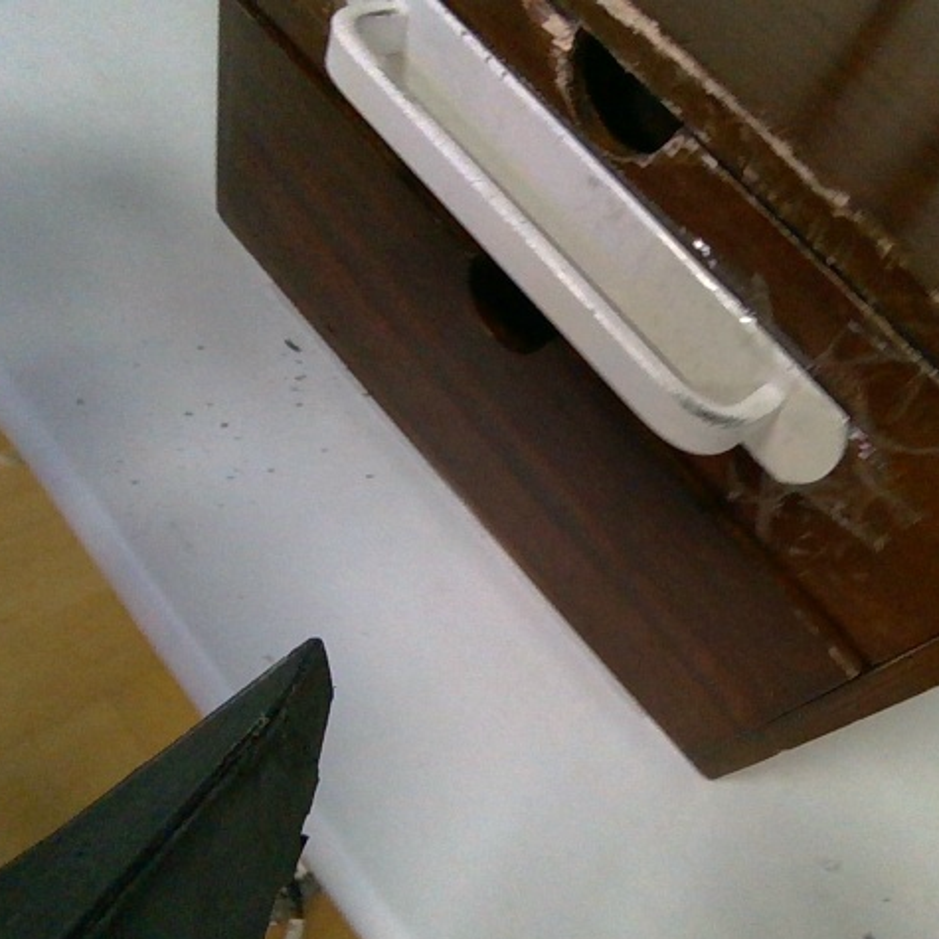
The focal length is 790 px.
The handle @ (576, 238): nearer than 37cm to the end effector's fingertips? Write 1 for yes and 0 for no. 1
